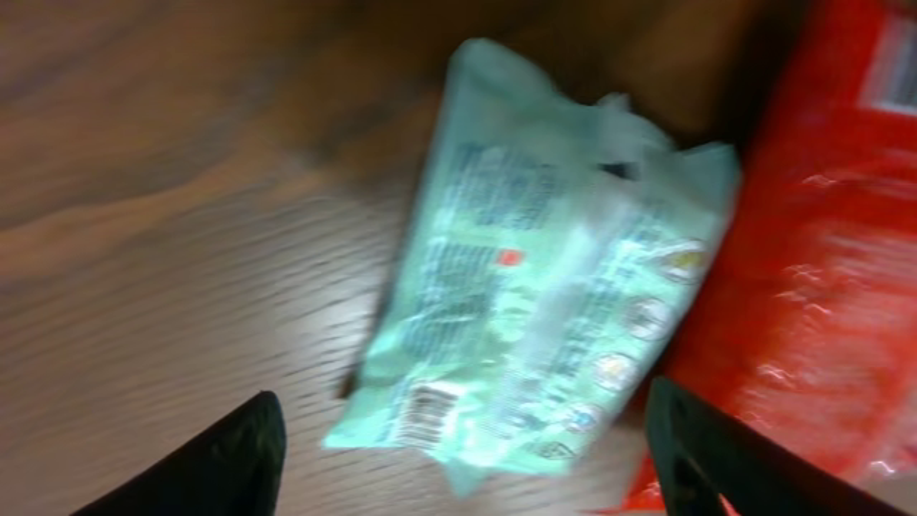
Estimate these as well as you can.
Operator: In the camera's view, should the gripper head right or left to get from the pale green packet @ [570, 217] to the red plastic snack packet @ [794, 351]?
Robot: Right
Operator: Which of the pale green packet @ [570, 217] or the red plastic snack packet @ [794, 351] would come nearer the other if slid rightward in the camera's view?
Robot: The pale green packet
Operator: With a dark bar growing down from the image's top, would the pale green packet @ [570, 217] stay uncovered longer than the red plastic snack packet @ [794, 351]?
Robot: No
